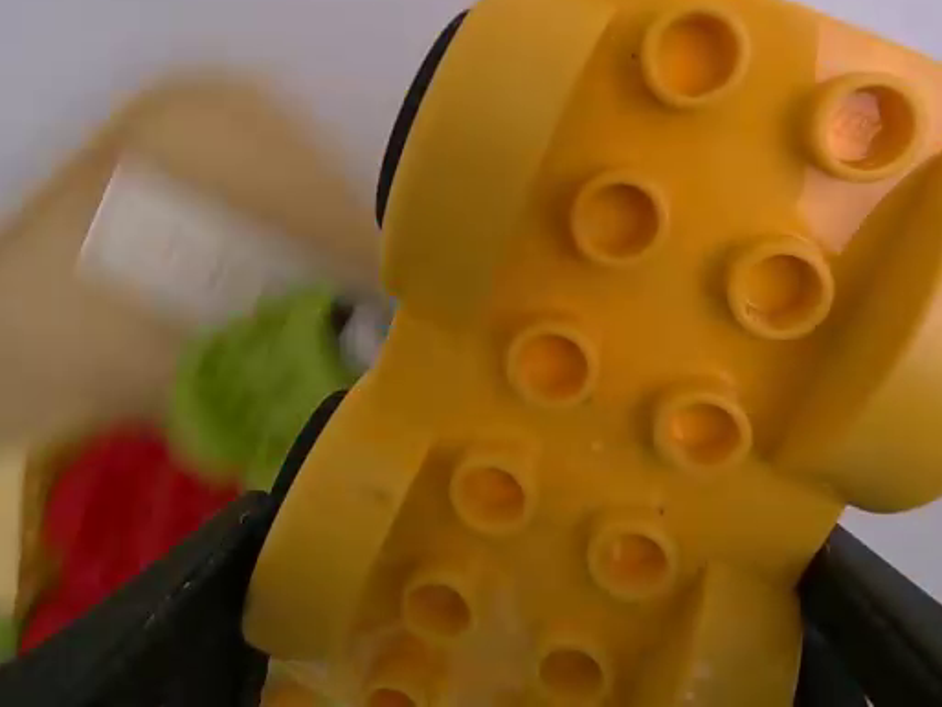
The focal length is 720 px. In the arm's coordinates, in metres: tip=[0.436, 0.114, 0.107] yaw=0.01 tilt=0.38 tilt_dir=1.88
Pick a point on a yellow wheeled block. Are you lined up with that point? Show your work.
Yellow wheeled block: pixel (731, 258)
Where the gripper would land: (511, 533)
Error right in the picture ≈ 0.023 m
Error up in the picture ≈ 0.038 m
Picture right, in the arm's axes = (cos(yaw), sin(yaw)) = (cos(0.01), sin(0.01)) = (1.000, 0.010)
Picture up, in the arm's axes = (-sin(yaw), cos(yaw)) = (-0.010, 1.000)
Move = error right × picture right + error up × picture up = 0.023 × (1.000, 0.010) + 0.038 × (-0.010, 1.000) = (0.023, 0.038) m
New position = tip + move = (0.436, 0.114) + (0.023, 0.038) = (0.459, 0.152) m
Length of the move = √(0.023² + 0.038²) = 0.044 m
Lined up (within 0.02 m)? 0.044 ≥ 0.02, so no
